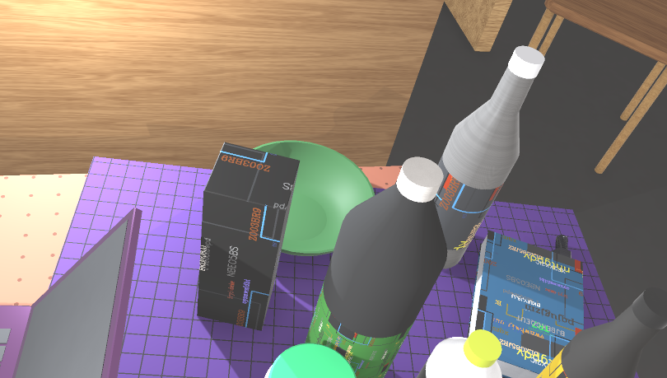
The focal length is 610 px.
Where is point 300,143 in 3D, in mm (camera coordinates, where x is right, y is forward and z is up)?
(-45, 821, 61)

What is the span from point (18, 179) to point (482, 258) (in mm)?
590

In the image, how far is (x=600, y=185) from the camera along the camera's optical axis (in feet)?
6.608

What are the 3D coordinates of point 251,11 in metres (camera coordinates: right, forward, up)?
(-0.124, 0.924, 0.267)

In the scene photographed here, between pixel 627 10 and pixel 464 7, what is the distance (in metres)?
0.744

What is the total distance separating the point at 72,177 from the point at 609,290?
1.473m

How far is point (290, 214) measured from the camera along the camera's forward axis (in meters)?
0.791

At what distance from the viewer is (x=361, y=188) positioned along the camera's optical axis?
0.801 metres

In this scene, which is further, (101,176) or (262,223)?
(101,176)

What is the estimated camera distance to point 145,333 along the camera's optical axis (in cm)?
64.5

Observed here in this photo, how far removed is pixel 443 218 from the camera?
720 mm

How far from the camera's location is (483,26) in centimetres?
236.8

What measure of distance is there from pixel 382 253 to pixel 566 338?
36.8cm

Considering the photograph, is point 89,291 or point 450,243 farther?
point 450,243

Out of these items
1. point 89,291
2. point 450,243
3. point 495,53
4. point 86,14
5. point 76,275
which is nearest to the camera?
point 89,291

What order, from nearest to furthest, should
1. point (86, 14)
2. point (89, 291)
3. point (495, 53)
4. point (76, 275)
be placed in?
point (89, 291) → point (76, 275) → point (86, 14) → point (495, 53)

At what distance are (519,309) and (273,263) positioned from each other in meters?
0.319

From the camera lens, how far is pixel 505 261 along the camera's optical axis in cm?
77.2

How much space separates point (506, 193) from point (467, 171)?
1297 millimetres

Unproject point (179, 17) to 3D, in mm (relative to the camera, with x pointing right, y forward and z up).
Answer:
(-228, 904, 253)

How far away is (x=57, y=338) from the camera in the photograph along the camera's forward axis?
0.532 meters

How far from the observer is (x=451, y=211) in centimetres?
70.7

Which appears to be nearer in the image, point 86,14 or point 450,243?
point 450,243
